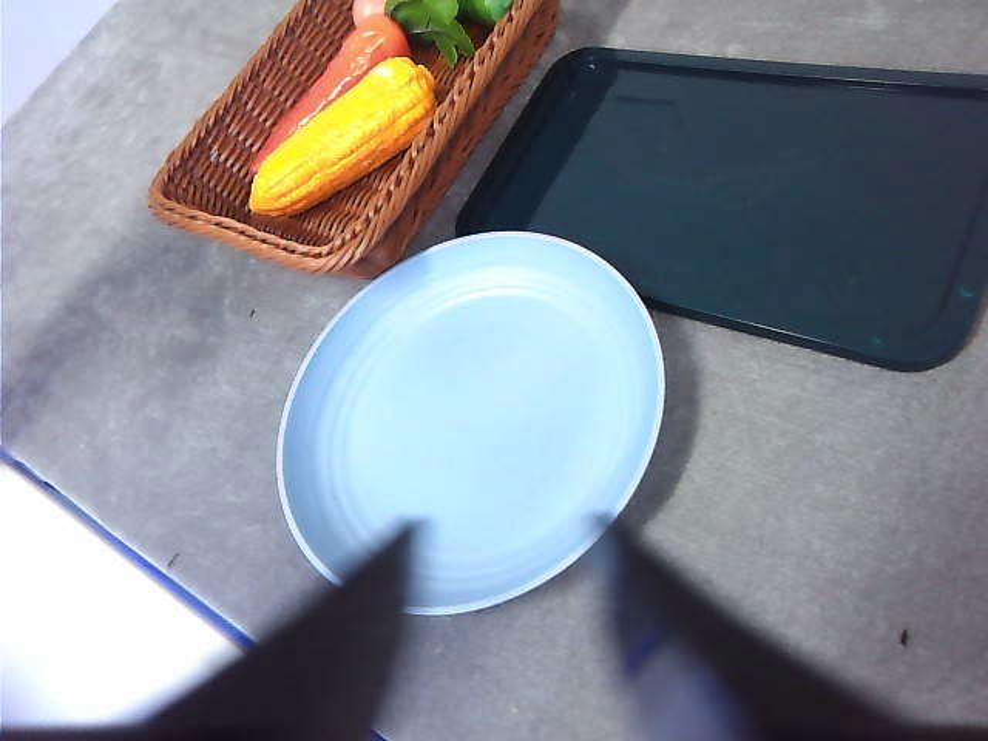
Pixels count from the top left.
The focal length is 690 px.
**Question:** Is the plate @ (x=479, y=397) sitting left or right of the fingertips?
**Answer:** Left.

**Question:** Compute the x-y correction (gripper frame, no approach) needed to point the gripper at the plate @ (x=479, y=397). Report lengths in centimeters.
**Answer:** 1.4 cm left, 7.1 cm down.

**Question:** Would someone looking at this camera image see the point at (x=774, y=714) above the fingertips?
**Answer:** No.

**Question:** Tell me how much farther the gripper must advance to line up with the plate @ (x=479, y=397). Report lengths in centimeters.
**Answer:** About 22.4 cm.

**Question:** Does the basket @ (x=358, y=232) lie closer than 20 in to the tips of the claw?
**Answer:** Yes.

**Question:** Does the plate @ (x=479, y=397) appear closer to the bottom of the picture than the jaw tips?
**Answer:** No.

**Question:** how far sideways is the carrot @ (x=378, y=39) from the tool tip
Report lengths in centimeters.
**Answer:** 8.5 cm left.

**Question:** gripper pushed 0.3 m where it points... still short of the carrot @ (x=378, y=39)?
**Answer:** Yes.

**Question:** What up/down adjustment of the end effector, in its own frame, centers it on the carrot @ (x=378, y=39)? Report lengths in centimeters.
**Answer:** 10.8 cm up.

